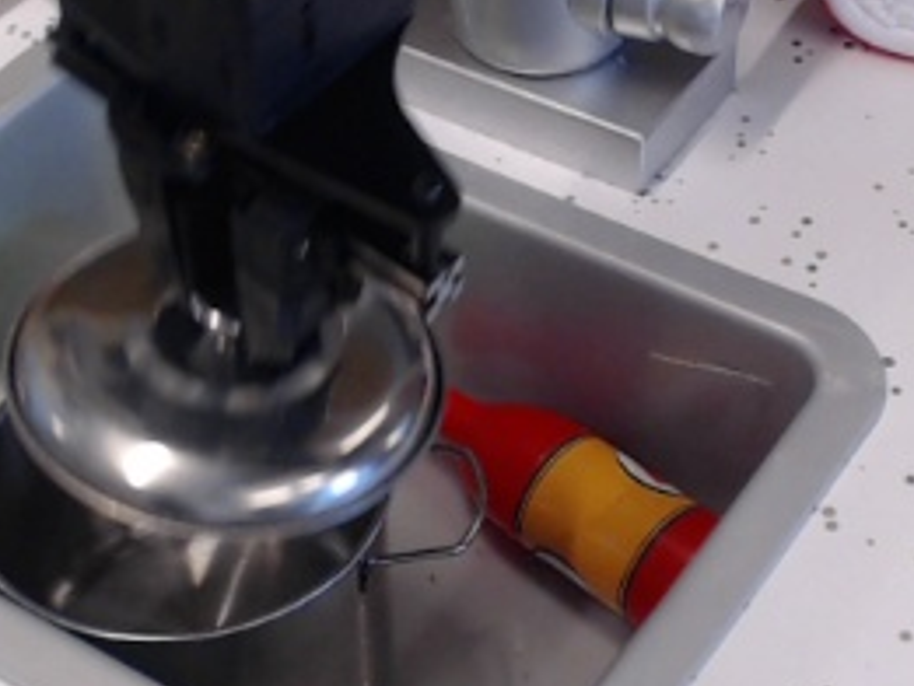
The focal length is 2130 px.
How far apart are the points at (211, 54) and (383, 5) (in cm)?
3.7
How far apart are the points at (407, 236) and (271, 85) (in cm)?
3.9
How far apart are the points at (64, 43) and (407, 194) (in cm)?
9.1
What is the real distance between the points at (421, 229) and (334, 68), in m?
0.04
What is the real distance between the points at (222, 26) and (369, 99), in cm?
3.6
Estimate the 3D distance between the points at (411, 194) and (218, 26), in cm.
4.5
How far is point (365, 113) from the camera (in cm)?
39.2
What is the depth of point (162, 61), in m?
0.39
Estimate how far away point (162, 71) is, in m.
0.39
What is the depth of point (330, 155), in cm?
38.6
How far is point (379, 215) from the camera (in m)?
0.40
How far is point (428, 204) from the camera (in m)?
0.38
